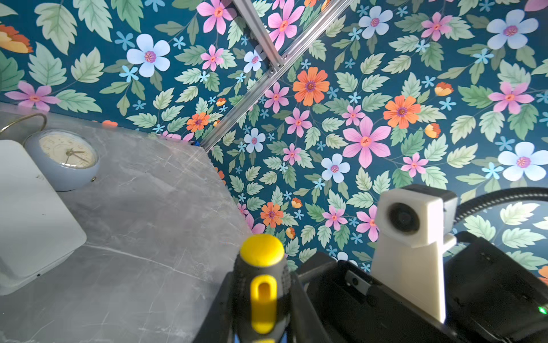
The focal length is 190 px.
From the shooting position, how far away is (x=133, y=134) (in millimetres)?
496

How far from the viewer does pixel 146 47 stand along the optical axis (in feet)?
1.319

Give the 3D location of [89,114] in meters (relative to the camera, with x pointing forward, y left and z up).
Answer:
(0.430, 0.391, 0.124)

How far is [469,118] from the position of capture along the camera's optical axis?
510 millimetres

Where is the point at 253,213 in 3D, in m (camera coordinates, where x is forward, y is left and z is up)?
(0.750, 0.038, -0.149)

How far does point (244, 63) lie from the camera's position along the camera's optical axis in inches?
23.78

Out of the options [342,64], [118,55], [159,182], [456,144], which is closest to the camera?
[118,55]

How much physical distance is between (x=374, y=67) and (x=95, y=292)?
806 millimetres

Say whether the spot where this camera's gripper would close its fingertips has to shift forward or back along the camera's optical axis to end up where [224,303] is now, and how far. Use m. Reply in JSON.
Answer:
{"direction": "back", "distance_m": 0.031}

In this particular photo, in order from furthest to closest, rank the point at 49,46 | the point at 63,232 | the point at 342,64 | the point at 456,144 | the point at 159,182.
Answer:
the point at 342,64 > the point at 456,144 > the point at 159,182 > the point at 49,46 > the point at 63,232

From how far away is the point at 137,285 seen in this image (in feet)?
1.014

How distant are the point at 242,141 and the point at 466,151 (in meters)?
0.680

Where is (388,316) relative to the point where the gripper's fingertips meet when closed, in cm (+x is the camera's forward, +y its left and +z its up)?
(3.0, -8.3, -3.6)

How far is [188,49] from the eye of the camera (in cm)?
46.1

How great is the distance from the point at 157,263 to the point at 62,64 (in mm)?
376

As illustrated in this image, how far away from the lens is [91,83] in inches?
15.24

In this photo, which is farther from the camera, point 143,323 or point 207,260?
point 207,260

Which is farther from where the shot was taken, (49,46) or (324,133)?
(324,133)

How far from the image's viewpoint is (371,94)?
0.596 metres

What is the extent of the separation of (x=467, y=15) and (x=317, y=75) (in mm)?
392

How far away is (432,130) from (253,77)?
573mm

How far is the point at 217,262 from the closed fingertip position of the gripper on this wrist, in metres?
0.421

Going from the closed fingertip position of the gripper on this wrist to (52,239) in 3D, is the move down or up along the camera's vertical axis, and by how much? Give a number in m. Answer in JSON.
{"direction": "down", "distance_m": 0.022}

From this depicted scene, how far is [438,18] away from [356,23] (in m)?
0.208

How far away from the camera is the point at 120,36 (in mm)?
361

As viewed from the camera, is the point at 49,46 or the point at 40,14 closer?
the point at 40,14

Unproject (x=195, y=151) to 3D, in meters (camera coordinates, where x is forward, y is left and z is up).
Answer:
(0.685, 0.243, 0.071)
